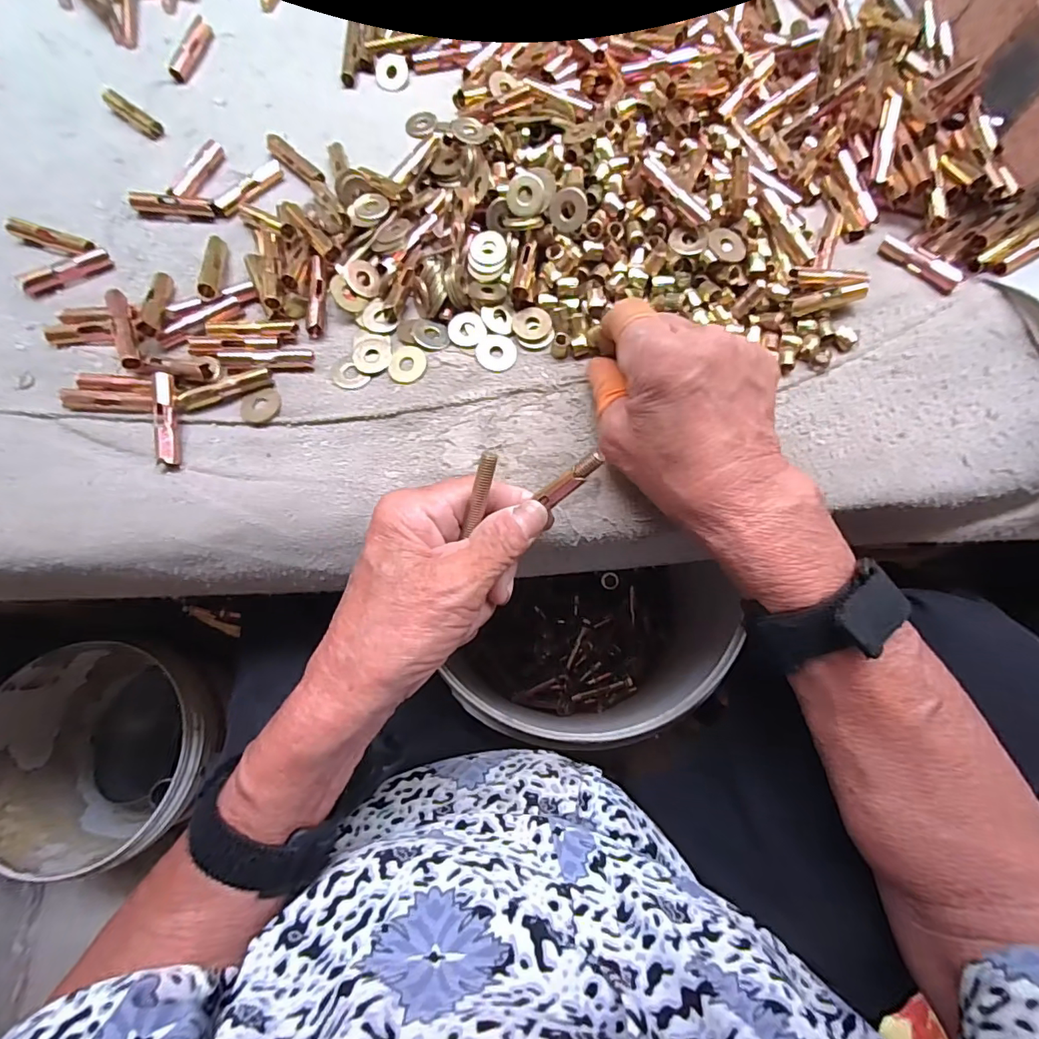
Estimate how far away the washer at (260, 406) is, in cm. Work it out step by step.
Opposite edges: (240, 406), (281, 406)
True size ~ 2.2 cm
Apparent size = 281 - 240 = 41 px
Focal length ~ 510 px
Depth = focal length * true size / apparent size = 510 * 2.2 / 41 = 27.4 cm
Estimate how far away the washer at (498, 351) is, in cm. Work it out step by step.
Opposite edges: (474, 352), (517, 352)
True size ~ 2.4 cm
Apparent size = 517 - 474 = 43 px
Depth = focal length * true size / apparent size = 510 * 2.4 / 43 = 28.5 cm
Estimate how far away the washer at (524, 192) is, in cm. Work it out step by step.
Opposite edges: (525, 172), (525, 218)
True size ~ 2.6 cm
Apparent size = 218 - 172 = 46 px
Depth = focal length * true size / apparent size = 510 * 2.6 / 46 = 28.8 cm
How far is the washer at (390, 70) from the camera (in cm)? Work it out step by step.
Opposite edges: (392, 53), (392, 92)
True size ~ 2.7 cm
Apparent size = 92 - 53 = 39 px
Depth = focal length * true size / apparent size = 510 * 2.7 / 39 = 35.3 cm
